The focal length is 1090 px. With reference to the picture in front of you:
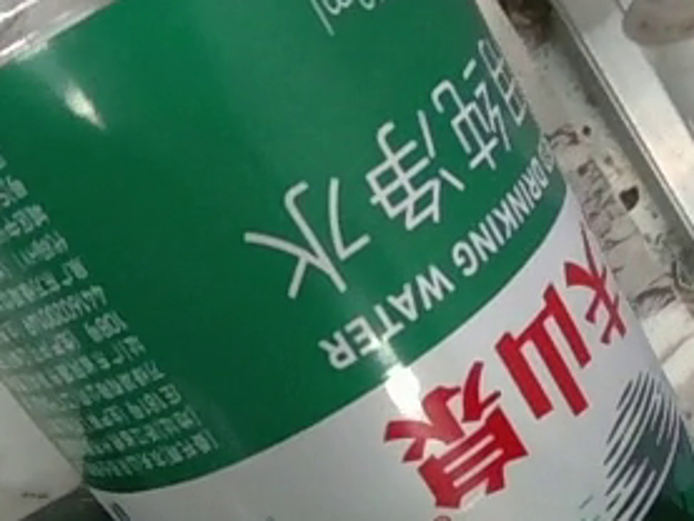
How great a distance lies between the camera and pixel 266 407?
0.09 meters

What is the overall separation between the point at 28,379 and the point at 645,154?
4.47 inches

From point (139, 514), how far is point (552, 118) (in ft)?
0.31

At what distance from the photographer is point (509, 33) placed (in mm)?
167

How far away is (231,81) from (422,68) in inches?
0.65

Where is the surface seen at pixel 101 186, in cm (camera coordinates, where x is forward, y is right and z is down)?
(8.8, -1.8, -0.6)

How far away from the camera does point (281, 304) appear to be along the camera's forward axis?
9.1 centimetres

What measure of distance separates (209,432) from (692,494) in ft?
0.17

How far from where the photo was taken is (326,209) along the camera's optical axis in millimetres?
90

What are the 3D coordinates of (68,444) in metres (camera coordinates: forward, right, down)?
(0.105, -0.025, 0.017)

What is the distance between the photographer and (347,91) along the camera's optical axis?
90 mm

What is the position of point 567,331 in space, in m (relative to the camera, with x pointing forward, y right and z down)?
(0.100, 0.021, 0.007)

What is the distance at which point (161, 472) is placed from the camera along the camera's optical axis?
99 mm

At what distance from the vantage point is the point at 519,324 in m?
0.10

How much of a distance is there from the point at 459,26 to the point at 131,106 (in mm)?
30

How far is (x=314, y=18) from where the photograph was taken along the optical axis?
88 millimetres

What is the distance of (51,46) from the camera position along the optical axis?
86mm
